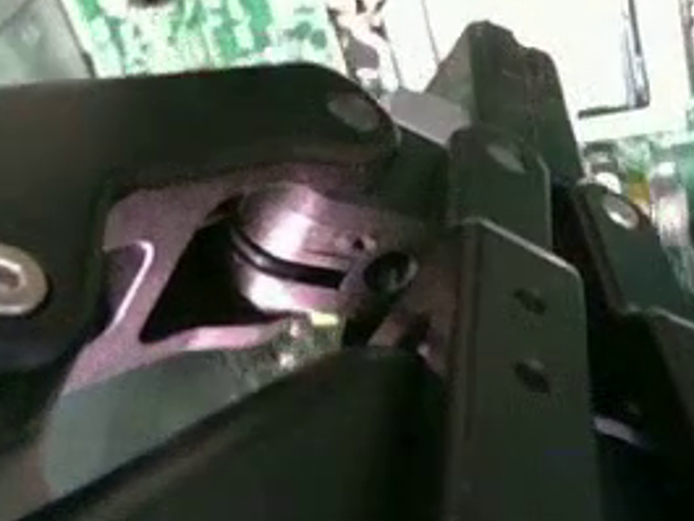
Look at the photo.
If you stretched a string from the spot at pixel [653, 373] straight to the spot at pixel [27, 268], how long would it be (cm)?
About 5.5 centimetres, straight-line.
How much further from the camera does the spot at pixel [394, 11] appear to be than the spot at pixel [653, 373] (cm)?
9.8 centimetres, approximately.
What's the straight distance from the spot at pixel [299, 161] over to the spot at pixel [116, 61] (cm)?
The distance is about 12.8 centimetres.
